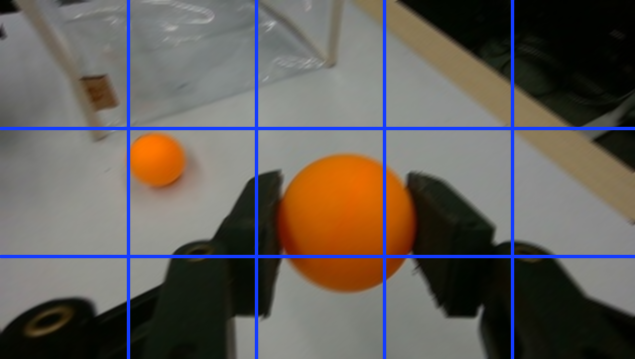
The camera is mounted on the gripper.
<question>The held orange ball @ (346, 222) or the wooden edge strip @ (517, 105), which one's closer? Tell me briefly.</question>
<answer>Closer: the held orange ball</answer>
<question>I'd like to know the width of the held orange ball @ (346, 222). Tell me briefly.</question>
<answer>3.7 centimeters, roughly.</answer>
